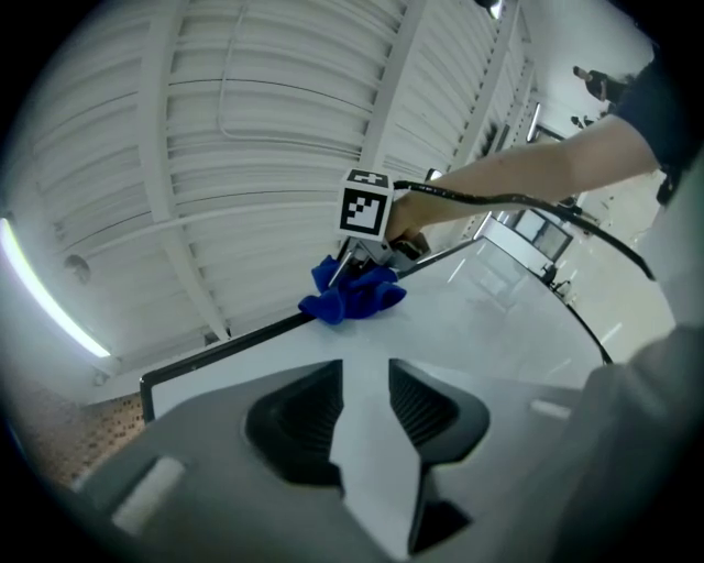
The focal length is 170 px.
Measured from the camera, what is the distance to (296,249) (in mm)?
1440

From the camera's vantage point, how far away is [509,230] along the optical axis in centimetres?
360.1

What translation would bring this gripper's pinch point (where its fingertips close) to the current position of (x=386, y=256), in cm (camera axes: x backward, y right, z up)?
(-13.8, 3.4, 9.3)

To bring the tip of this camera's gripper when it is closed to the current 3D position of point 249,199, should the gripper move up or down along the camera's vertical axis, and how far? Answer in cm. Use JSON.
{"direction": "up", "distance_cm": 61.9}

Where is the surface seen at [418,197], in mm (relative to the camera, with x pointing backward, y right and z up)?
(-205, 81, 116)

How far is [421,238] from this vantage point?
0.857ft

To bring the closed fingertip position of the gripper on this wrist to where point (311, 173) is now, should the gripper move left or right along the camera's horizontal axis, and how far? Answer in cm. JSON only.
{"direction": "left", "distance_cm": 35.5}

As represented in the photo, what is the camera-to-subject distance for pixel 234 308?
1386 mm

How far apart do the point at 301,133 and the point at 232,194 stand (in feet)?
1.97

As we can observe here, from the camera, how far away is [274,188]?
3.280 ft

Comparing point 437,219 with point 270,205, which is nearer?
point 437,219

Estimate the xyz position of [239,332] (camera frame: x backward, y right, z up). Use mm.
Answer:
(-1457, -1227, -515)

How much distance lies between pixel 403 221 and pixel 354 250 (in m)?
0.08

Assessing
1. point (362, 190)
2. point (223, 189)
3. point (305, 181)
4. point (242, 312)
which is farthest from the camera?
point (242, 312)

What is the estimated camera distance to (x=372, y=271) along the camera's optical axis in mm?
269

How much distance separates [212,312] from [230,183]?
99.4 centimetres

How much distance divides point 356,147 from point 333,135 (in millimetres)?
223

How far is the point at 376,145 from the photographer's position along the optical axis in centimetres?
103.2

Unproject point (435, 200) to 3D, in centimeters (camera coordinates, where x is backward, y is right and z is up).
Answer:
(-19.9, 10.2, 11.0)

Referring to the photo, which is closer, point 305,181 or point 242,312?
point 305,181

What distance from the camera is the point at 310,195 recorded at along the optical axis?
1193 mm

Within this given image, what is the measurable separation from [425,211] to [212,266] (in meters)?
1.46

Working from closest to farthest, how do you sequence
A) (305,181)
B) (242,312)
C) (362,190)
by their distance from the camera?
(362,190), (305,181), (242,312)

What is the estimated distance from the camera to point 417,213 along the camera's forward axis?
21.9 centimetres

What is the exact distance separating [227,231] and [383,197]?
1.26m

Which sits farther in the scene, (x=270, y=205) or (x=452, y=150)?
(x=452, y=150)

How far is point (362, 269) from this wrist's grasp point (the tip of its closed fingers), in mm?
184
